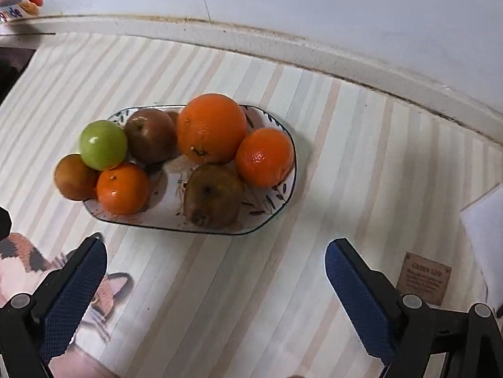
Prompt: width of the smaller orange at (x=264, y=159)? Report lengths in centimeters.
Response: 6 centimeters

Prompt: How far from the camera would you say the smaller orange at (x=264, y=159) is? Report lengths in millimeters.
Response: 270 millimeters

